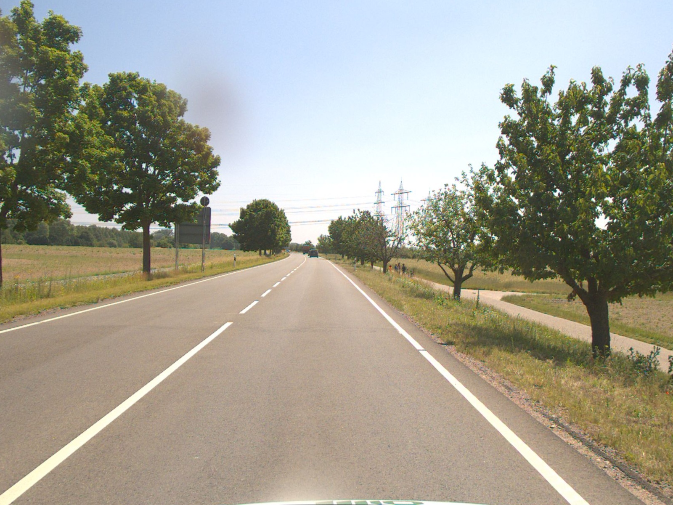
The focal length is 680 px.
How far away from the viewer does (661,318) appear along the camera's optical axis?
31.3 meters

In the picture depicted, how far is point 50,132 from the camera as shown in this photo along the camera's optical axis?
20.4 m

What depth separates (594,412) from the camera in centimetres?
669

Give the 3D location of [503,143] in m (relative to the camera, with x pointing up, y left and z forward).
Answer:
(2.43, -3.89, 15.85)

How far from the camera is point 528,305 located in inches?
1443

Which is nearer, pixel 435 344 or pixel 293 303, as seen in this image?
pixel 435 344

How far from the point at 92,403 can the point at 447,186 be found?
22.1 m

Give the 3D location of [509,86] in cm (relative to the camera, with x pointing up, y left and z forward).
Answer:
(326, -356, 1401)

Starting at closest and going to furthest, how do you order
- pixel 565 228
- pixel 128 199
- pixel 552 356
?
pixel 552 356 < pixel 565 228 < pixel 128 199

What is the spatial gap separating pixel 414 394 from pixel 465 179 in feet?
71.2

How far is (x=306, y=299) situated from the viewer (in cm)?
2122

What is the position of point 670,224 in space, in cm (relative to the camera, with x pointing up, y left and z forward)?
(44, -555, 1130)

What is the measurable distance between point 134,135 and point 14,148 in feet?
51.6

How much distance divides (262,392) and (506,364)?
392 centimetres

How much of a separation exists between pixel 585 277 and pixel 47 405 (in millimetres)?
9878

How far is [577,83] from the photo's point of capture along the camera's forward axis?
1343cm

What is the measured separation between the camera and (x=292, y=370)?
8651 mm

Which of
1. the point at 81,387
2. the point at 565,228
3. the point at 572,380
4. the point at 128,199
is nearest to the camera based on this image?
the point at 81,387

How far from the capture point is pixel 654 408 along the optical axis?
7.53 meters

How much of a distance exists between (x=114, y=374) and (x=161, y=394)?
4.29ft

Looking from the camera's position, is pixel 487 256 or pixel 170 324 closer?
pixel 170 324

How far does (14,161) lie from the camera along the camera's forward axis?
20855 mm

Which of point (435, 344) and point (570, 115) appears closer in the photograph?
point (435, 344)
